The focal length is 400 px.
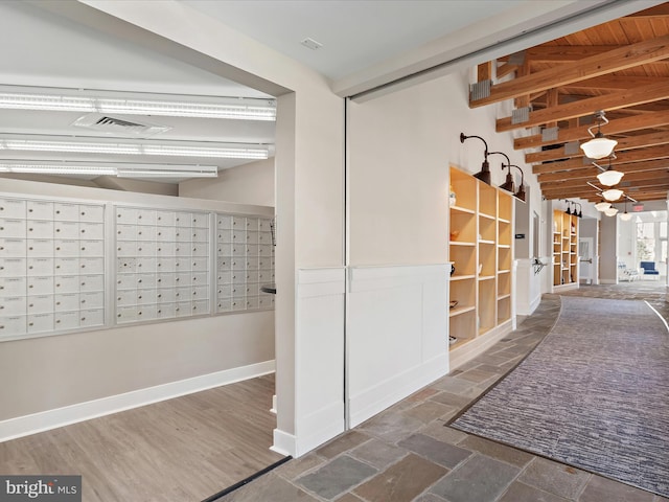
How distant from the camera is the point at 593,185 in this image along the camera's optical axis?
8828mm

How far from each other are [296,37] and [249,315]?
273cm

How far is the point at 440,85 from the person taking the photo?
158 inches

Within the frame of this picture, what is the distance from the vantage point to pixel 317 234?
2.47 meters

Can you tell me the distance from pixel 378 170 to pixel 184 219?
1810 mm

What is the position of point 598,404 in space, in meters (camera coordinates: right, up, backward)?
(2.06, -1.20, -3.09)

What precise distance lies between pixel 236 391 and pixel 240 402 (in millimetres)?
274

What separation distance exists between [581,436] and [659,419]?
737 millimetres

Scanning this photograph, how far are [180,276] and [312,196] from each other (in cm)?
177

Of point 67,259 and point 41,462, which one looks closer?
point 41,462

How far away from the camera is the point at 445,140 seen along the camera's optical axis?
13.3 ft

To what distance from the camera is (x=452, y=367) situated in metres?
4.04

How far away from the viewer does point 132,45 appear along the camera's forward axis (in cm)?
219

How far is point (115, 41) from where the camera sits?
2146 mm

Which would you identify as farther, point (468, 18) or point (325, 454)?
point (325, 454)

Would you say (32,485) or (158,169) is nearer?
(32,485)

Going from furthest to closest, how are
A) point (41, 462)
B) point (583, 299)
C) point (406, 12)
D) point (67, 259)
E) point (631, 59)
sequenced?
point (583, 299) > point (631, 59) > point (67, 259) > point (41, 462) > point (406, 12)

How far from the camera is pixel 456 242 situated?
423cm

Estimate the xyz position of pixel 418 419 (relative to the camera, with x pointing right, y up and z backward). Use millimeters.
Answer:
(601, -1205, -2824)

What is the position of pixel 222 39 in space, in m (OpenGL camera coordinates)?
(-0.55, 1.04, -1.94)

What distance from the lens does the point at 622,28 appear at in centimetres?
428

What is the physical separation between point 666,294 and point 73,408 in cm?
1327

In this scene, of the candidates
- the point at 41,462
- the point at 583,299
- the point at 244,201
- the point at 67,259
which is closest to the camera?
the point at 41,462
